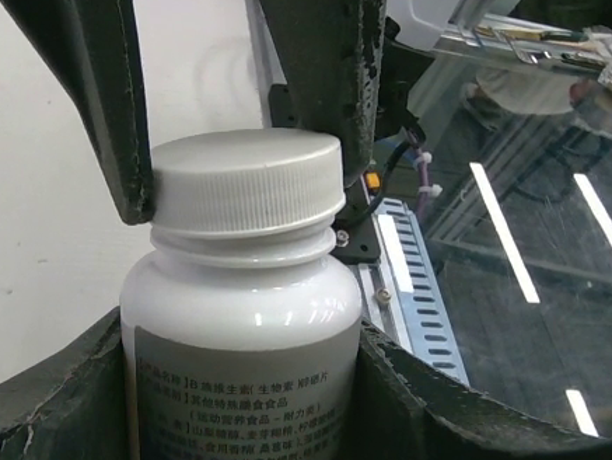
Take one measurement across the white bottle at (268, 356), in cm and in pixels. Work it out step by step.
True size ≈ 4.4 cm
Endpoints: (126, 356), (355, 356)
Size in the image = 355 − 126 = 229 px
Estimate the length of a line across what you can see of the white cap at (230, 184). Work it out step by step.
True size ≈ 3.4 cm
Endpoints: (156, 189), (342, 177)
Size in the image = √((342 − 156)² + (189 − 177)²) = 186 px
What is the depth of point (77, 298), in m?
0.350
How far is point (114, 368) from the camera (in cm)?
11.2
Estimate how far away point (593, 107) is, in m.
0.676
